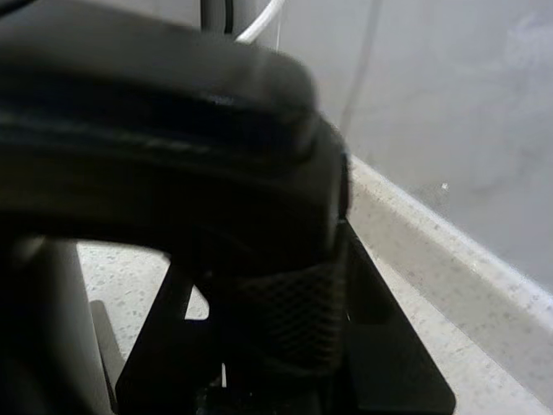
Judging from the image, how far is pixel (238, 18) from pixel (448, 111) in inches? Answer in a sentence. A straight line from pixel (238, 18) to pixel (448, 111) would be 8.0 inches long.
Please determine how far apart pixel (394, 197) and pixel (415, 248) are. (in inches) Answer in a sentence. Pixel (415, 248) lies at a distance from pixel (394, 197) of about 1.4 inches.
Can you measure pixel (425, 219) to pixel (536, 54) in inches? Answer in a sentence. Pixel (425, 219) and pixel (536, 54) sit about 4.2 inches from each other.
Which of pixel (238, 18) and pixel (394, 197) is at the front, depth-wise? Answer in a sentence. Pixel (238, 18) and pixel (394, 197) differ in depth, and the closer of them is pixel (394, 197).
Depth comparison between pixel (536, 54) and pixel (415, 248): which is farther? Answer in a sentence. Seen from the camera, of pixel (536, 54) and pixel (415, 248) the further one is pixel (415, 248).
